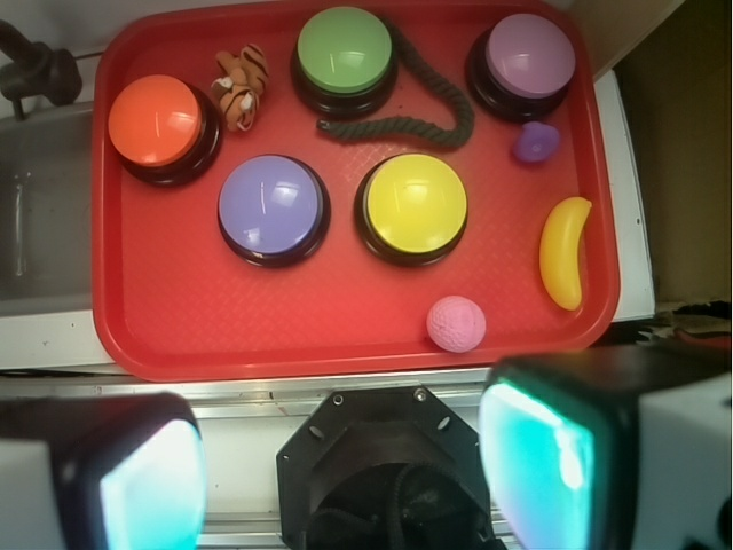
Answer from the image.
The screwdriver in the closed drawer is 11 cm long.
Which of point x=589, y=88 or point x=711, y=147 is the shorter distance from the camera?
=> point x=711, y=147
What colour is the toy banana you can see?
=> The toy banana is yellow.
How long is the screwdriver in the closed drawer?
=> 11 cm
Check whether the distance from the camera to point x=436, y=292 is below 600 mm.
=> yes
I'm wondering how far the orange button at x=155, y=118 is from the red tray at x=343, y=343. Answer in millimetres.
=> 224 mm
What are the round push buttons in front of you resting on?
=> A red plastic tray
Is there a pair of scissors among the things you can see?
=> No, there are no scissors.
